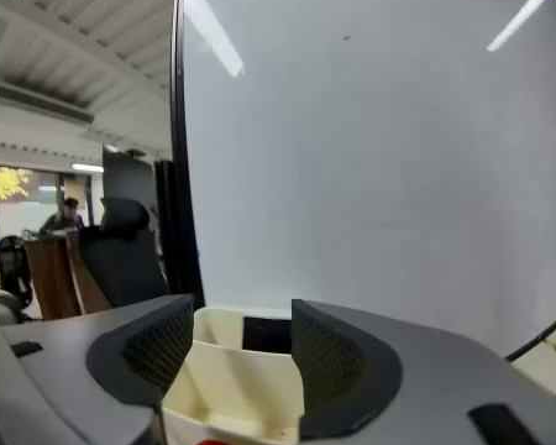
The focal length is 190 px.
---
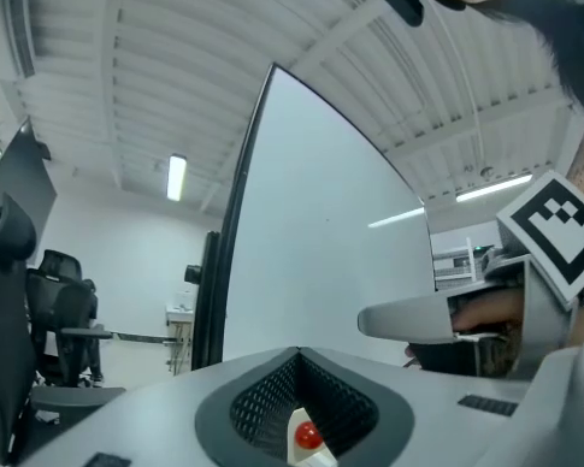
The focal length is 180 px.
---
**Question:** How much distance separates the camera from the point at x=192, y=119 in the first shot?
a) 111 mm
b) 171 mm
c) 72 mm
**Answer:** b)

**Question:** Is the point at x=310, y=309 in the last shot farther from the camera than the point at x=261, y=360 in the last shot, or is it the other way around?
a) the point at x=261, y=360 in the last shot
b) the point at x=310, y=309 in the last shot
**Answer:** b)

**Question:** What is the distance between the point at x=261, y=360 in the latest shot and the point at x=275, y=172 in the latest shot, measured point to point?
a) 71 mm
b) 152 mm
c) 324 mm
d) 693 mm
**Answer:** c)

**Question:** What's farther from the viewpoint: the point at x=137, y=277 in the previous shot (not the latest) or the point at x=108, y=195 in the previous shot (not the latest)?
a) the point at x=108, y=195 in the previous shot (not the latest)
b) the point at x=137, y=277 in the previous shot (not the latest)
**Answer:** a)

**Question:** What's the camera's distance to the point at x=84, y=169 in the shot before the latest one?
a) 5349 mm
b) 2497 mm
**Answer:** b)

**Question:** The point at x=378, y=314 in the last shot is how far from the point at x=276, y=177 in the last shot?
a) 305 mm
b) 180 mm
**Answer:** a)

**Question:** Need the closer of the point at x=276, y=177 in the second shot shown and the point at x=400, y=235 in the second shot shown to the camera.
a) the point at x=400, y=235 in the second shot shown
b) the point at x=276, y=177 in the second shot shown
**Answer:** b)

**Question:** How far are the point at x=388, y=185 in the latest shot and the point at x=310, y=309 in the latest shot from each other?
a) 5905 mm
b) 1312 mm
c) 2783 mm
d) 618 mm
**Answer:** d)

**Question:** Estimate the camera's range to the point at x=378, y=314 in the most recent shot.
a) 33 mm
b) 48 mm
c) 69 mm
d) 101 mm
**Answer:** d)

